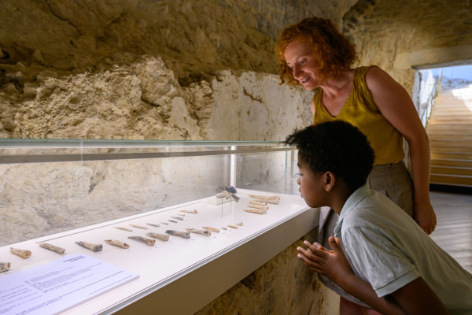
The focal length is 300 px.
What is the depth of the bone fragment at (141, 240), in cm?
137.5
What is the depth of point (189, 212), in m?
1.878
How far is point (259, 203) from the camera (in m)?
2.176
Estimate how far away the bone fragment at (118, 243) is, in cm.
132.3
